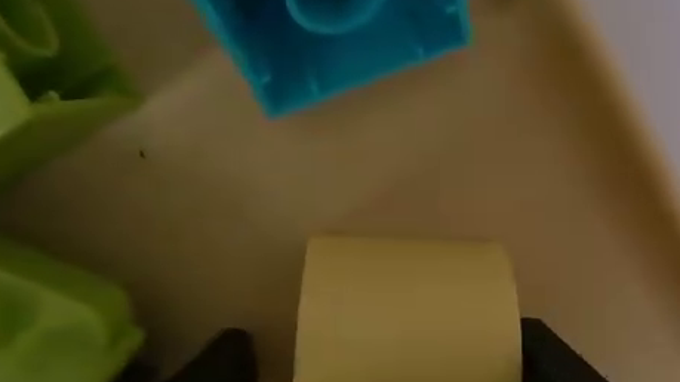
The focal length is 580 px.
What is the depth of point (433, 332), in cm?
8.4
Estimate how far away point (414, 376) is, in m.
0.082
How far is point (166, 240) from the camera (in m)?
0.099
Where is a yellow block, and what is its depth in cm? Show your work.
Position in the image: (408, 354)
Edges: (293, 365), (520, 373)
Apparent span = √((520 − 293)² + (373 − 365)²) = 227 px
True span ≈ 3.2 cm
Depth = focal length × true span / apparent span = 580 × 3.2 / 227 = 8.2 cm
